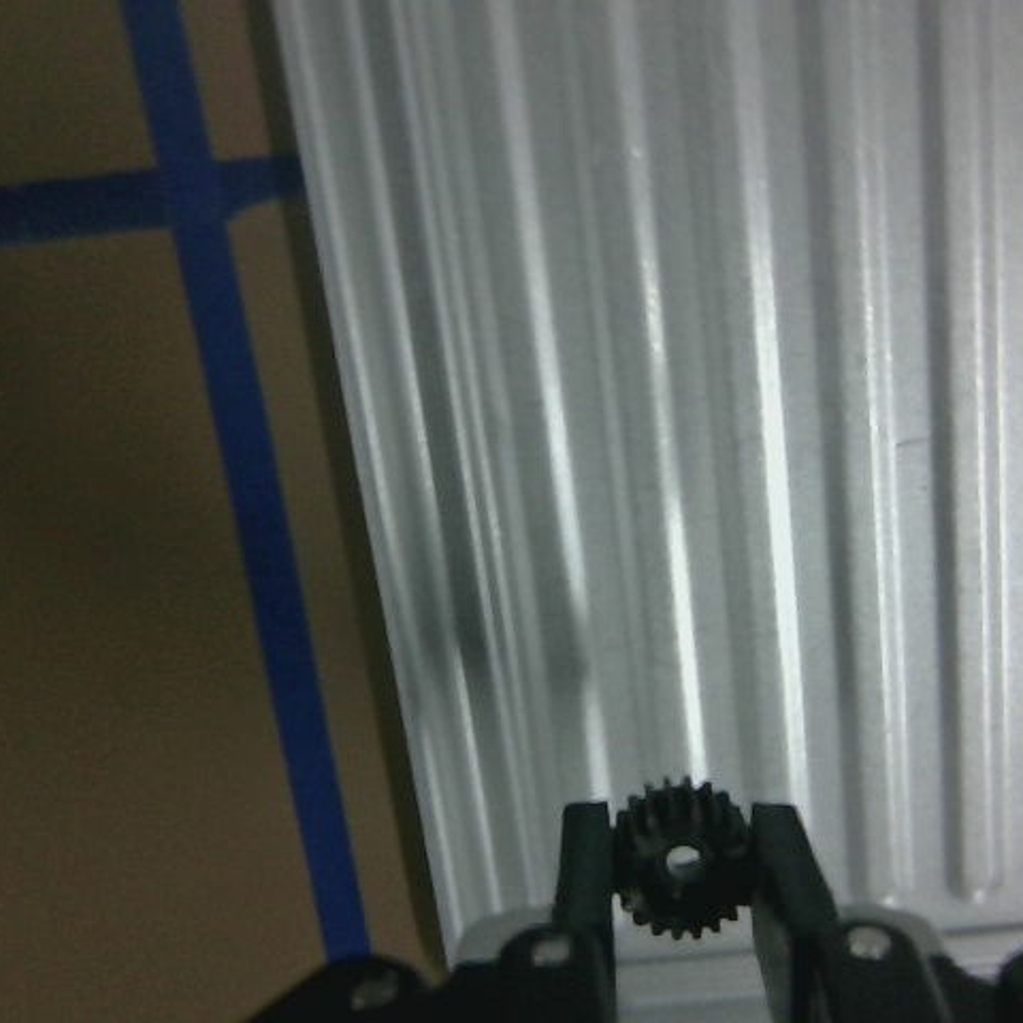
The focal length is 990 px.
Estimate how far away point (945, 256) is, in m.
0.176
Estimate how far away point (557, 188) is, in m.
0.173
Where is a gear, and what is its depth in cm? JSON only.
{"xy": [680, 836], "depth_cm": 14.6}
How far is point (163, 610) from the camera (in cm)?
19.3
